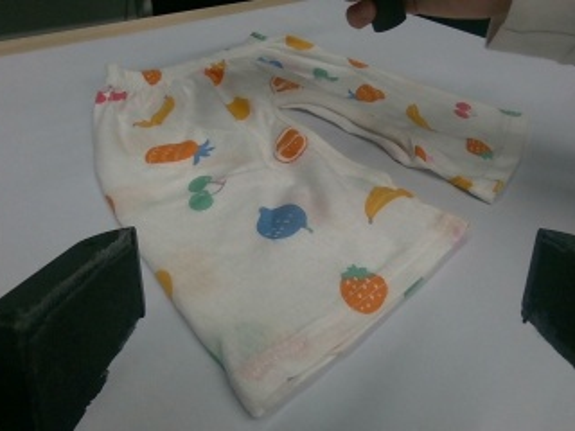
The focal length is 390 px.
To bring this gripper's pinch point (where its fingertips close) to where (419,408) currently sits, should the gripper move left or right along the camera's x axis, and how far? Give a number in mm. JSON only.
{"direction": "right", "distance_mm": 40}

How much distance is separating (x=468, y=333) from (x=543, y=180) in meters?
0.169

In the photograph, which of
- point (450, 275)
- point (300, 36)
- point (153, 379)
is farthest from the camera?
point (300, 36)

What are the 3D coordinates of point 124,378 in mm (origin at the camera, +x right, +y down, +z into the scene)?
(-62, 63, 151)

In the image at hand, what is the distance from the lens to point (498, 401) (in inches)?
6.21

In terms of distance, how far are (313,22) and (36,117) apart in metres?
0.357

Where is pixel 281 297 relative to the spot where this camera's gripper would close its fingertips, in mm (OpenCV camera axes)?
(-16, 31, 70)

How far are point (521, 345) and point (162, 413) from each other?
0.524ft

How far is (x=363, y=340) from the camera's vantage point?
172 mm

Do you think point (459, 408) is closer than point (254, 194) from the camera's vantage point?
Yes

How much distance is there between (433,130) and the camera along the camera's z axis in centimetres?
31.8

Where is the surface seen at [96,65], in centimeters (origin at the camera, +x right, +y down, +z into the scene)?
(-17.0, -13.3, 35.0)

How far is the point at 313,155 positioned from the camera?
0.258m

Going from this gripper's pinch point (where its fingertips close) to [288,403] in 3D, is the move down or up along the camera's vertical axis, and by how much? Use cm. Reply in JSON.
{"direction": "down", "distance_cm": 6.5}

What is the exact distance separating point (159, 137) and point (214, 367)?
0.565 ft

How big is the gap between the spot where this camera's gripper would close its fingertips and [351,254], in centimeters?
9.7

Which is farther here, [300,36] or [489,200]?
[300,36]

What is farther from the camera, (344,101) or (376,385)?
(344,101)

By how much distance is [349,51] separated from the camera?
43.8 cm

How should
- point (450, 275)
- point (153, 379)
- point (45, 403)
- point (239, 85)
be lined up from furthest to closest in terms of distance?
point (239, 85) → point (450, 275) → point (153, 379) → point (45, 403)

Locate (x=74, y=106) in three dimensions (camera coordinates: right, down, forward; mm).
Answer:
(-160, -82, 295)

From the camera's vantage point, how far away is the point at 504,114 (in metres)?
0.355

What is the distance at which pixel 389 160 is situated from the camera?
281mm

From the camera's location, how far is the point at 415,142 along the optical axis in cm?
28.6

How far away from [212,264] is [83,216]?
79mm

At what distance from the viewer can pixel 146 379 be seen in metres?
0.151

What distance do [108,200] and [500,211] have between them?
0.242 meters
